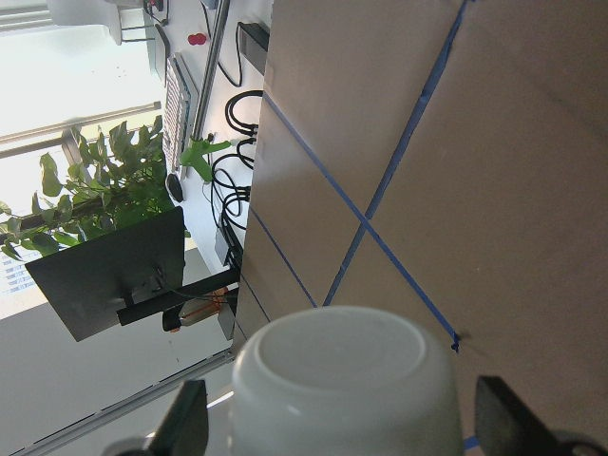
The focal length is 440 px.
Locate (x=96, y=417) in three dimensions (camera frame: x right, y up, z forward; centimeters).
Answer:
(-54.7, -49.5, 114.9)

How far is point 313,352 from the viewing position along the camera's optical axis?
113 mm

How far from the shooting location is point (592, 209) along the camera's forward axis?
27.5cm

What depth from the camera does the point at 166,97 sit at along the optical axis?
3.883ft

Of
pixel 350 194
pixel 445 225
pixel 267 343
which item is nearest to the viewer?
pixel 267 343

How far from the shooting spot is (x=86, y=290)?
0.996 meters

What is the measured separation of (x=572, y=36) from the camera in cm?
25.2

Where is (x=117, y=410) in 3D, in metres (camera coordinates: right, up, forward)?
(-0.499, -0.484, 1.166)

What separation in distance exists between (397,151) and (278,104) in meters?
0.216

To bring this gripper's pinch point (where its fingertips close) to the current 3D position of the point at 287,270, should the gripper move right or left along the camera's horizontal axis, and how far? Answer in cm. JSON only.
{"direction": "left", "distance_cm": 4.3}

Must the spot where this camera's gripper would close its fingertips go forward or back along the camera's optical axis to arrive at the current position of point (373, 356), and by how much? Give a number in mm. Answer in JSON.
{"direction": "back", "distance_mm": 51}

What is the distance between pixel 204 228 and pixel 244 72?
71.1 cm

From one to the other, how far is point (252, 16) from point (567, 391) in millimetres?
648

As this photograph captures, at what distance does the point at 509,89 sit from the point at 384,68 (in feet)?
0.407

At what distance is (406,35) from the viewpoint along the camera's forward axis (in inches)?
13.99

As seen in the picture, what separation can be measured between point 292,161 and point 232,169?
43.3 cm

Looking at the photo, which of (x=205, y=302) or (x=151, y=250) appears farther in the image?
(x=205, y=302)

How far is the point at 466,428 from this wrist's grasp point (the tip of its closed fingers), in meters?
0.378

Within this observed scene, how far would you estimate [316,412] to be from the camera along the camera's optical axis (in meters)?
0.101

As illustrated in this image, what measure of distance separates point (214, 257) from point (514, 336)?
3.773 ft

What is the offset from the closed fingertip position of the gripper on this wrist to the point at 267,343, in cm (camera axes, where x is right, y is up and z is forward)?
(-2.2, 2.7, -4.4)

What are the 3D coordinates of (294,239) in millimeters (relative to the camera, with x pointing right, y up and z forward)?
(-17, -18, 672)

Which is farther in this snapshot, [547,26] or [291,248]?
[291,248]

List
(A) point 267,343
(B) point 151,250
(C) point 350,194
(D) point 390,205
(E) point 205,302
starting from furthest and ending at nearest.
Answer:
(E) point 205,302, (B) point 151,250, (C) point 350,194, (D) point 390,205, (A) point 267,343

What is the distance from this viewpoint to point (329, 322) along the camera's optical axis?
12.2 centimetres

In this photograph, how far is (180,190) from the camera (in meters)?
1.499

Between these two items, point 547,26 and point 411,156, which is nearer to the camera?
point 547,26
